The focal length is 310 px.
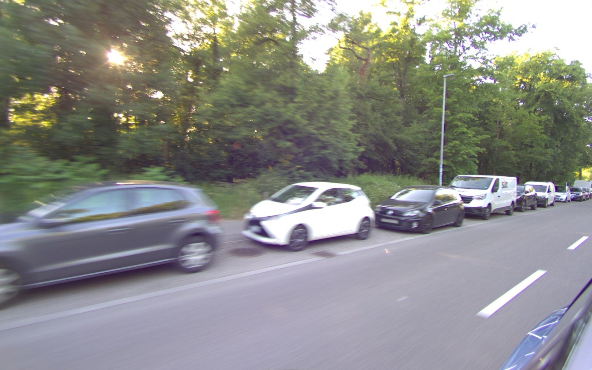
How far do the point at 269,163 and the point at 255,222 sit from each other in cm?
1679

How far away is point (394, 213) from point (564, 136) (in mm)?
40273

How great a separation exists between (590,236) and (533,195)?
11.3 m

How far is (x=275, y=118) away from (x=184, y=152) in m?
10.8

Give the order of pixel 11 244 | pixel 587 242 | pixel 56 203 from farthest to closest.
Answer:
pixel 587 242 > pixel 56 203 > pixel 11 244

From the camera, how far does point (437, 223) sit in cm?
987

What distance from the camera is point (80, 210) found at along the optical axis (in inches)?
206

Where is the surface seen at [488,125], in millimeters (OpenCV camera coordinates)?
(23538, -6466, 36579)

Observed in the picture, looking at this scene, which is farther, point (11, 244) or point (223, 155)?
point (223, 155)

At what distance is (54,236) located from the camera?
3.84 metres

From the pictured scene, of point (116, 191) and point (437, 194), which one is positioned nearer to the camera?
point (116, 191)

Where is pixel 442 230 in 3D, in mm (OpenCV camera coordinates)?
(4922, 1524, 9978)

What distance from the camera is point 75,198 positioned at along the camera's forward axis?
4.10 m

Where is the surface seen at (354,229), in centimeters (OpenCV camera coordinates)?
(163, 120, 798)

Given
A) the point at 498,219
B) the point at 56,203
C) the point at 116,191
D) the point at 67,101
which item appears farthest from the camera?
the point at 498,219

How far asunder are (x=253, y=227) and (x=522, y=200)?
1788 cm

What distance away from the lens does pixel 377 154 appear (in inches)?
894

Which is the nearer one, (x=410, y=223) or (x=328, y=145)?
(x=410, y=223)

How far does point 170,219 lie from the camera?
15.7 ft

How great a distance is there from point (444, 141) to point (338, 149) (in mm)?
10553

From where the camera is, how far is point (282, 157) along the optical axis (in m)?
12.7

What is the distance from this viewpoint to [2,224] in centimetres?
365

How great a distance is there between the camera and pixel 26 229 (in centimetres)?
373
